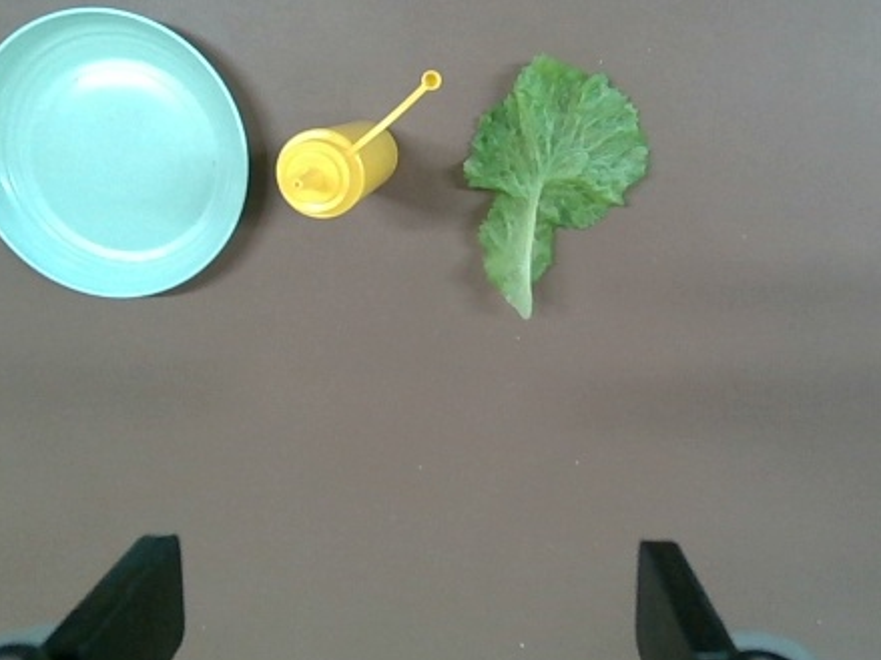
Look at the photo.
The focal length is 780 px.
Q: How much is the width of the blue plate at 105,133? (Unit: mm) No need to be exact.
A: 197mm
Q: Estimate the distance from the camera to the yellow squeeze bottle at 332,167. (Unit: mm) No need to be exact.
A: 399mm
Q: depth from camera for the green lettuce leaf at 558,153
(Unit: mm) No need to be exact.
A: 525mm
